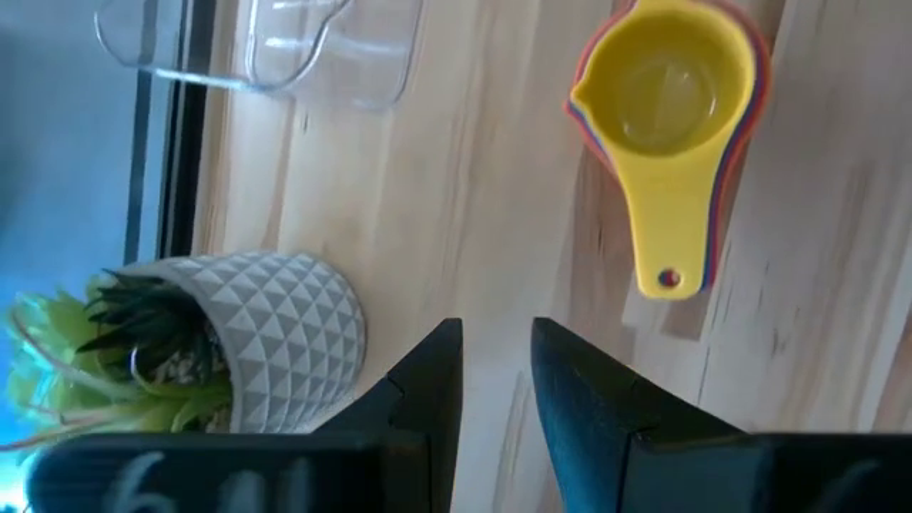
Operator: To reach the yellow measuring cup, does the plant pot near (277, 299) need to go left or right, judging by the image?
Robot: right
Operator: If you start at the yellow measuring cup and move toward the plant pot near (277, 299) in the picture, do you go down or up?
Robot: down
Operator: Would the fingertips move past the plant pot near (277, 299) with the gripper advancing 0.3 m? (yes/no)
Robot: yes
